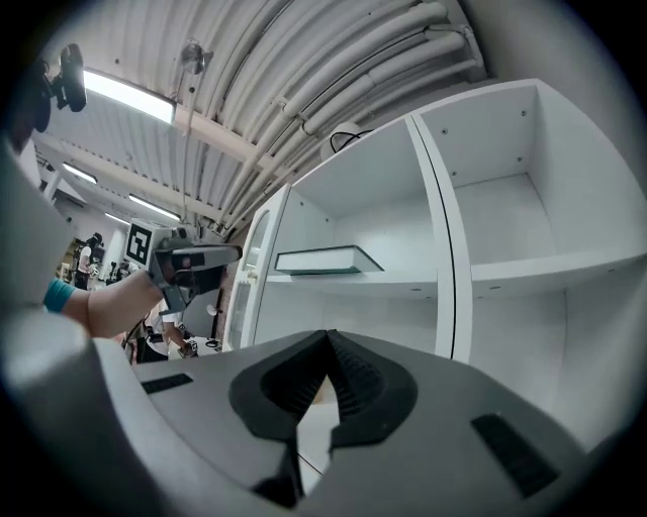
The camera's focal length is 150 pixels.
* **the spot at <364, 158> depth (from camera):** 340 mm
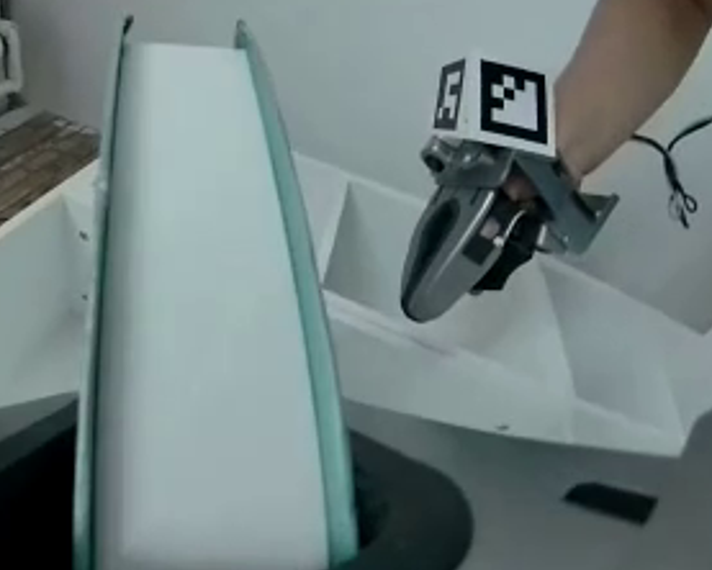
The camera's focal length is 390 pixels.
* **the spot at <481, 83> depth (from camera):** 258 mm
